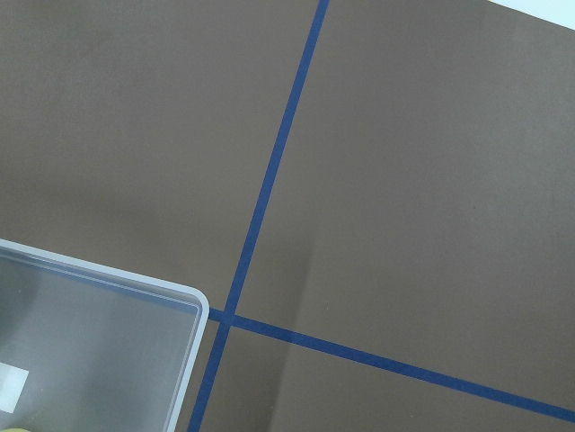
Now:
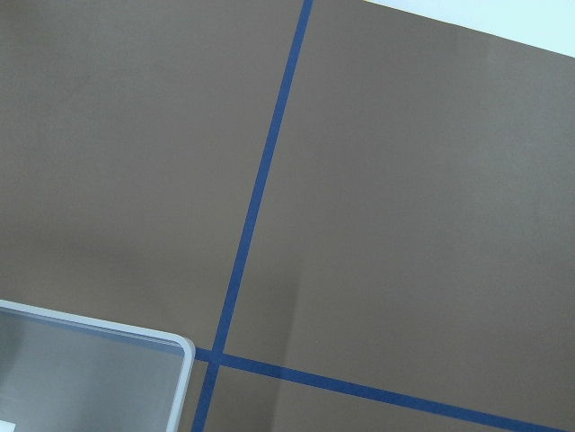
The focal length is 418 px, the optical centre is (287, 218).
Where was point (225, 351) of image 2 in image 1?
[236, 313]
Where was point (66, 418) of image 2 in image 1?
[78, 369]
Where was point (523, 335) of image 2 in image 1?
[531, 314]
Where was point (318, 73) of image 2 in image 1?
[342, 41]
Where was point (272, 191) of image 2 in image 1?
[290, 157]
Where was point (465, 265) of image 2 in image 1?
[479, 242]
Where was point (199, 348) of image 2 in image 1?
[211, 308]
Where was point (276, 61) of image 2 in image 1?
[300, 26]
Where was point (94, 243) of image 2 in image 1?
[111, 199]
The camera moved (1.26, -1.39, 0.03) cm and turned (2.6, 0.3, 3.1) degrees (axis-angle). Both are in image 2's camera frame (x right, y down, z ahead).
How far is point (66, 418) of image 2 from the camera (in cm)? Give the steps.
Match in image 1: (78, 369)
Lens distortion: small
Corrected for the turn = (78, 369) rotated by (-2.6, -0.3, -3.1) degrees = (81, 403)
Shift in x = 81 - 66 = 15 px
Pixels from centre = 81 - 287 = -206 px
Depth = (focal length · move right - pixels from centre · move ahead) / shift = (418 · 1.26 - (-206) · 0.03) / 15 = (526.68 - (-6.18)) / 15 = 532.86 / 15 = 35.5 cm
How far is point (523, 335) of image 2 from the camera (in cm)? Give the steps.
Match in image 1: (531, 314)
Lens distortion: small
Corrected for the turn = (531, 314) rotated by (-2.6, -0.3, -3.1) degrees = (536, 320)
Shift in y = 320 - 335 = -15 px
Pixels from centre = 320 - 218 = 102 px
Depth = (focal length · move down - pixels from centre · move ahead) / shift = (418 · (-1.39) - 102 · 0.03) / (-15) = (-581.02 - 3.06) / (-15) = -584.08 / (-15) = 38.9 cm
